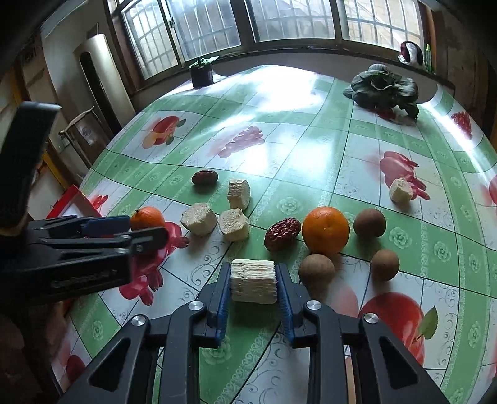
### If you walked around to the far side and faced the camera, would the lone pale chunk @ column 401, row 190 be on your right or left relative to the wrinkled red date?
left

### To crop away whatever lies beyond the lone pale chunk @ column 401, row 190, on the side opposite the wrinkled red date, which edge of the image would you trim, right or left?
right

### Suppose a haze effect is added that grows stronger toward the top of the picture; which of the pale layered chunk @ column 253, row 281 or the lone pale chunk @ column 401, row 190 looks hazier?
the lone pale chunk

